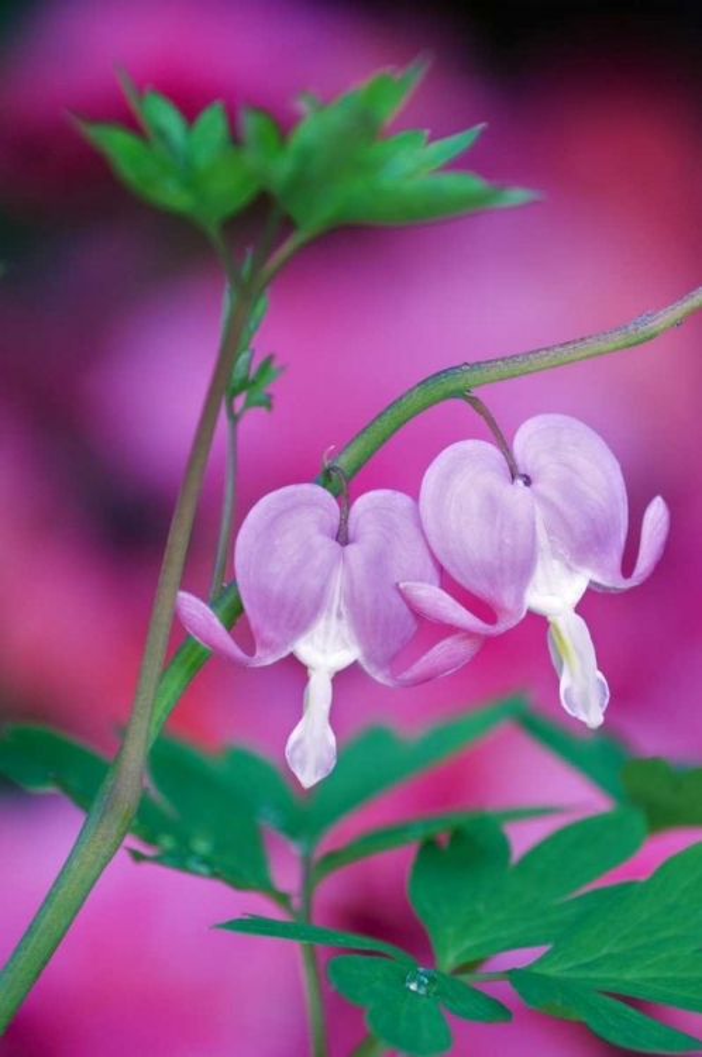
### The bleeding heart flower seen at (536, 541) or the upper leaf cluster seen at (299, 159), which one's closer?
upper leaf cluster

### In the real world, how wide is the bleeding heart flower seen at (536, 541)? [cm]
2.5

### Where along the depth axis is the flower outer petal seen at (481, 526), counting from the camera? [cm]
16.4

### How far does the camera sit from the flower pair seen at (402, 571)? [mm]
166

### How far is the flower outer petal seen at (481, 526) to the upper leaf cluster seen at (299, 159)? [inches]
1.5

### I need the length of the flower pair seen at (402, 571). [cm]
4.4

